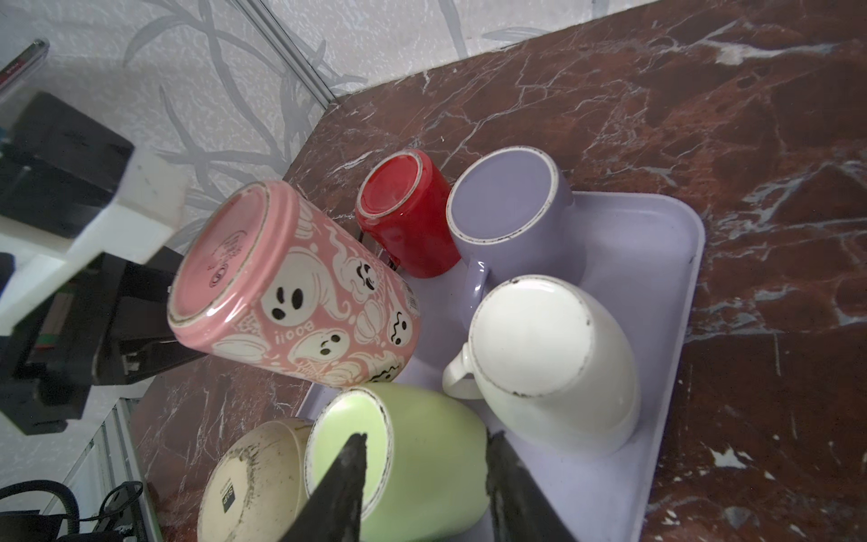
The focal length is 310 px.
Given the red cup at pixel (402, 200) and the handle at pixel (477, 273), which one is closer to the end-effector's fingertips?
Answer:
The handle
Compare the lavender cup at pixel (510, 207) and the pink mug: which one is closer to the gripper's fingertips?
Answer:
The pink mug
